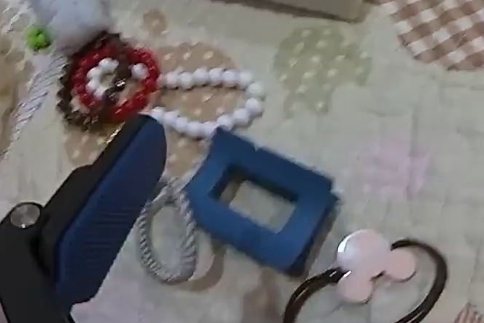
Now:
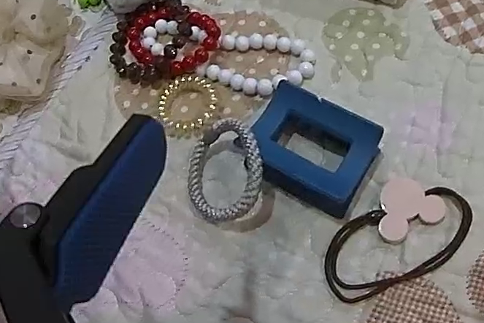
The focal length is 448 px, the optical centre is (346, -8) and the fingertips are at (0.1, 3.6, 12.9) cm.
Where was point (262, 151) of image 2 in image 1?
[197, 212]
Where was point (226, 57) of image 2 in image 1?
[171, 96]
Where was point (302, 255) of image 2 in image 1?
[259, 317]
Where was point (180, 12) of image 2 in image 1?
[121, 51]
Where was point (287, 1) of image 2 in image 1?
[235, 27]
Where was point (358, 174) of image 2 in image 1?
[307, 232]
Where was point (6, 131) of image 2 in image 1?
out of view
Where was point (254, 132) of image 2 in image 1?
[188, 191]
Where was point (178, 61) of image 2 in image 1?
[120, 105]
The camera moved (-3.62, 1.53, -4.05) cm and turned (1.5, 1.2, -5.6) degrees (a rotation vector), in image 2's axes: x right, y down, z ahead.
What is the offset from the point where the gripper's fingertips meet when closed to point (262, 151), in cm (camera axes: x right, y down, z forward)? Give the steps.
Same point in image 1: (197, 212)
Lens distortion: too large to triangulate
Depth ≈ 21.0 cm
Right of the camera ≈ -4.2 cm
Down from the camera ≈ 7.9 cm
From the fingertips = (right, down, depth) - fingertips = (-4.2, 7.9, 21.0) - (0.1, 3.6, 12.9) = (-4.3, 4.3, 8.1) cm
Between the fingers? no
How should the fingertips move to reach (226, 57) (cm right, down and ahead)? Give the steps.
Same point in image 1: (171, 96)
Lens distortion: too large to triangulate
Depth ≈ 28.0 cm
Right of the camera ≈ -7.7 cm
Down from the camera ≈ 4.2 cm
From the fingertips = (right, down, depth) - fingertips = (-7.7, 4.2, 28.0) - (0.1, 3.6, 12.9) = (-7.8, 0.6, 15.1) cm
Between the fingers? no
